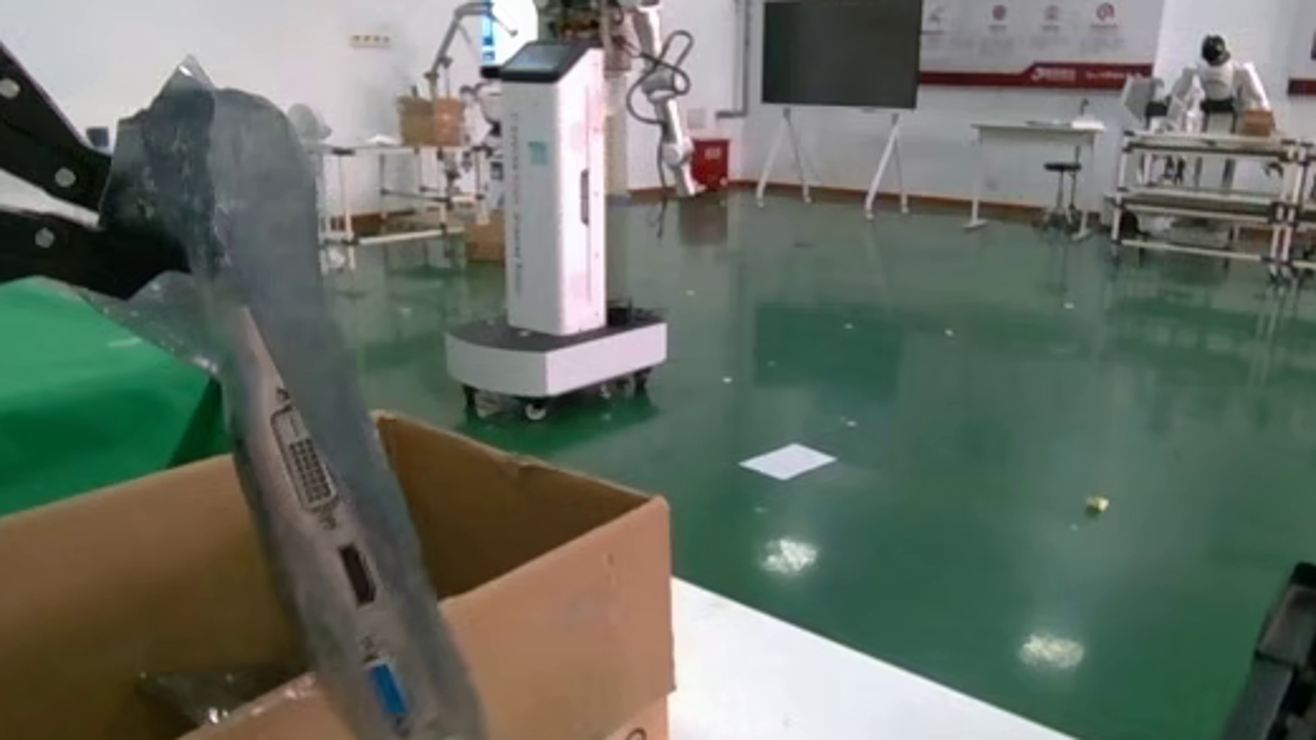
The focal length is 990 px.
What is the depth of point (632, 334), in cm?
343.0
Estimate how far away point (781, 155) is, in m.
7.41
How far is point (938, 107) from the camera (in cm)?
689.3
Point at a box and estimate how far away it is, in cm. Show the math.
Pixel: (433, 122)
Edges: (400, 121), (463, 121)
Apparent size = 463 - 400 = 63 px
Physical size: about 36.2 cm
Depth = focal length * physical size / apparent size = 990 * 36.2 / 63 = 568.9 cm
